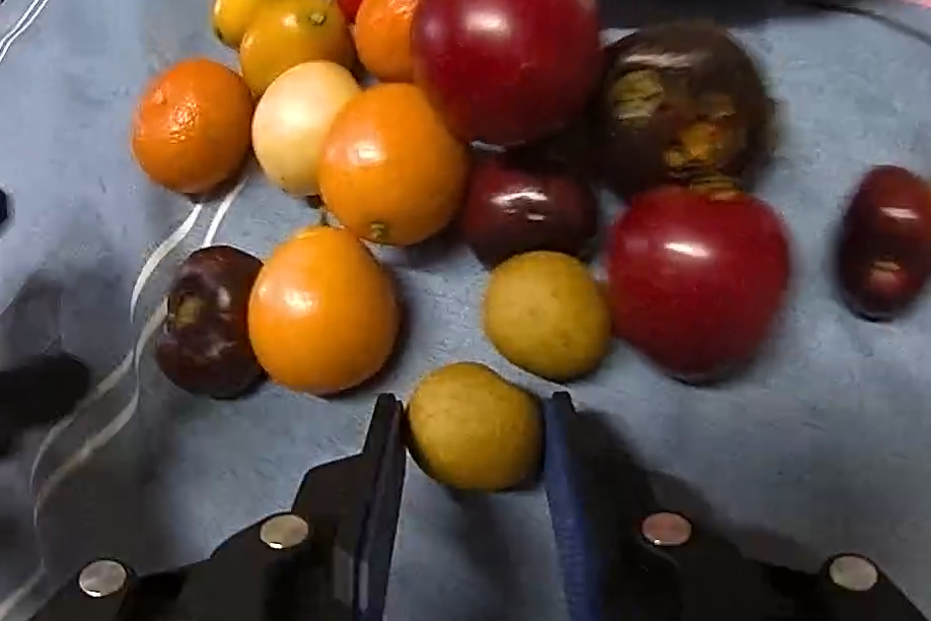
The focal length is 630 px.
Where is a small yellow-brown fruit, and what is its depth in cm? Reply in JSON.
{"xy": [475, 427], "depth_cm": 11.3}
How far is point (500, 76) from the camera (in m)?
0.11
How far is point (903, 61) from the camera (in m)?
0.14
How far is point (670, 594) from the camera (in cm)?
6.9
